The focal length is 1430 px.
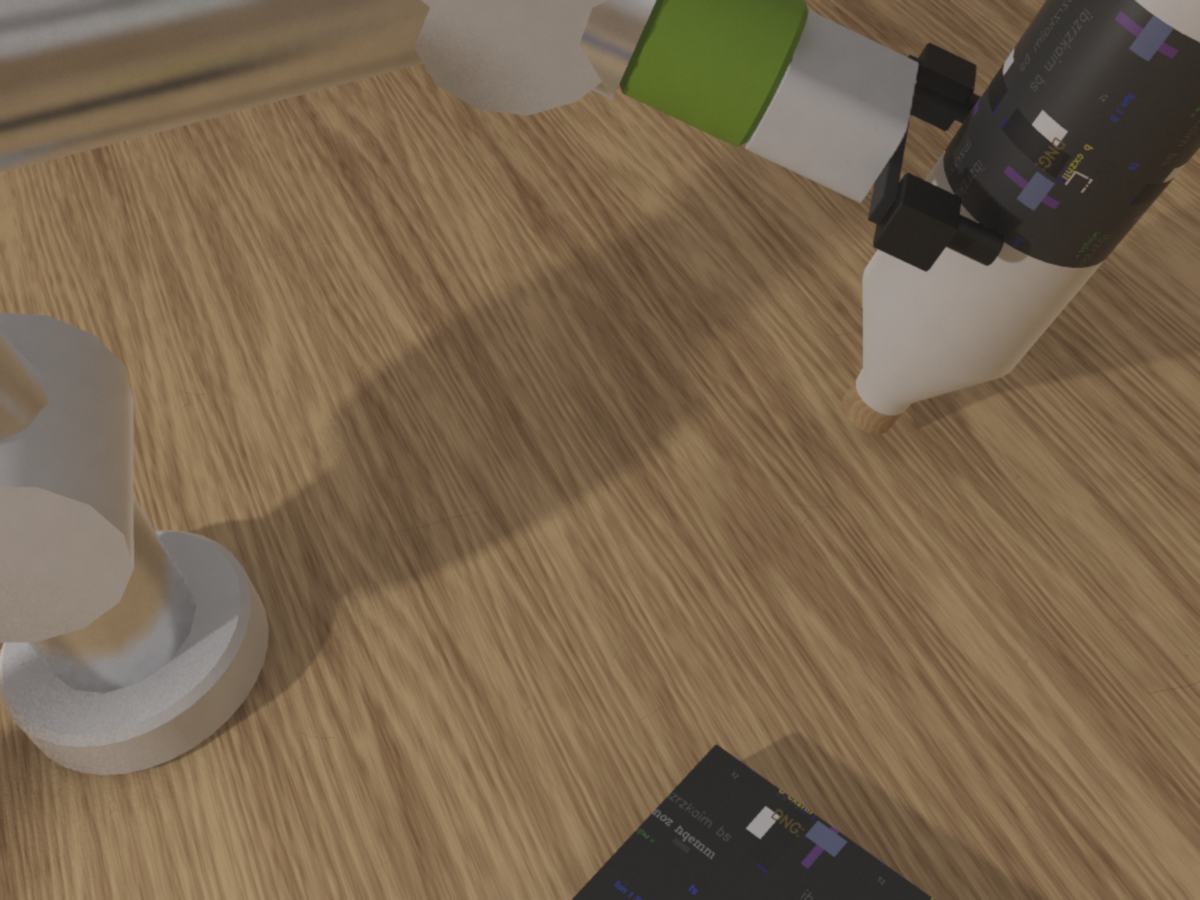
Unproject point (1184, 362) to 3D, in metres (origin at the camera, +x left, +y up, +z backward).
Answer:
(-0.316, 0.047, -0.776)

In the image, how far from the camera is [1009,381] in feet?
2.585

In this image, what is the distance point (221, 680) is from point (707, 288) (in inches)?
14.68

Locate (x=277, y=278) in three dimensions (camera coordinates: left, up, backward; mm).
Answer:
(215, 114, -956)

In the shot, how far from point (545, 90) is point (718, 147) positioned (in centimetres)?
36.7

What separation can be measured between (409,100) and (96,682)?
54.2cm

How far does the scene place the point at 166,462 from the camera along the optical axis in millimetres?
855

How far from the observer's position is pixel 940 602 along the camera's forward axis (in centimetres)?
69.9

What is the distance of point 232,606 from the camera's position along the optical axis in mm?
726

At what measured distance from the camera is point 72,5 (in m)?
0.521

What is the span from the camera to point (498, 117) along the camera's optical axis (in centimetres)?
103.9

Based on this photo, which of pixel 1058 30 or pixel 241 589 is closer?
pixel 1058 30

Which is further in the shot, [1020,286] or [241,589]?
[241,589]

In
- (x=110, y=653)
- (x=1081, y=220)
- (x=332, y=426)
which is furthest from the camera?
(x=332, y=426)

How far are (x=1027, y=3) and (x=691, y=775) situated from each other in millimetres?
663

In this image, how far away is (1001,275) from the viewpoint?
635 millimetres

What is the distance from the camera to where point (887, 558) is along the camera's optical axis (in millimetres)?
722

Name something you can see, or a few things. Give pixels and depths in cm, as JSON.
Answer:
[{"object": "bottle", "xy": [1039, 187], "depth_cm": 60.2}]
